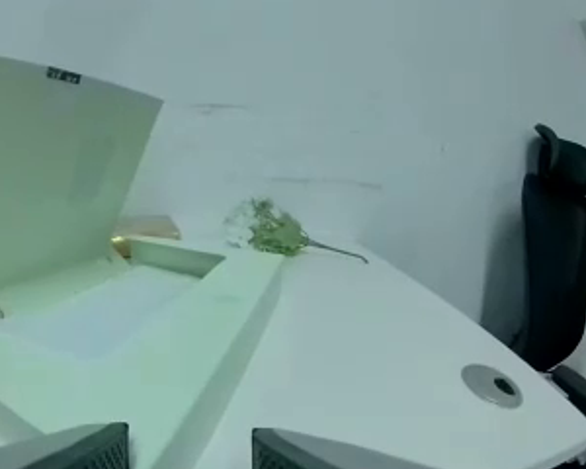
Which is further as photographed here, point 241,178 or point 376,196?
point 376,196

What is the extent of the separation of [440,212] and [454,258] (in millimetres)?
153

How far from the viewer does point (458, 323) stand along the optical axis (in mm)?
385

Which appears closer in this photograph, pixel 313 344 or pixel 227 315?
pixel 227 315

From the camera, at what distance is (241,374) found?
0.21 metres

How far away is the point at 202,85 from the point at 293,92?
192 mm

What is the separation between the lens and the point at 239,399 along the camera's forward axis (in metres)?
0.19

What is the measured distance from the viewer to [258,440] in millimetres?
91

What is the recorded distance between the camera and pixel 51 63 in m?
0.46

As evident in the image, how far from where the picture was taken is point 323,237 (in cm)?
70.3

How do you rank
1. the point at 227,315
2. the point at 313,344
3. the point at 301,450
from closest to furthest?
the point at 301,450
the point at 227,315
the point at 313,344

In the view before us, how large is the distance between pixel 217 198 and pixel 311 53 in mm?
375

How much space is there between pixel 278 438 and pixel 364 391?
16.1 cm

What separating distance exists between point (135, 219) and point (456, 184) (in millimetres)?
802

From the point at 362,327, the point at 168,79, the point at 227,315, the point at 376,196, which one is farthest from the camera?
the point at 376,196

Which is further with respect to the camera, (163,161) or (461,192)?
(461,192)

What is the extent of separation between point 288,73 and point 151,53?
285 millimetres

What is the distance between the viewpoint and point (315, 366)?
0.836ft

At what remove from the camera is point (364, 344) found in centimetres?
30.4

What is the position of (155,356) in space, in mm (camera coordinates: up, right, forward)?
(-62, -68, 129)

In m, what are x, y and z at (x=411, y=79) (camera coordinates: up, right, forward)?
(0.369, 0.293, 0.705)

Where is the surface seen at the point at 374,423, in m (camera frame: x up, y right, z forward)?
(-0.133, 0.067, 0.195)

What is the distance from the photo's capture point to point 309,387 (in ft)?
0.73
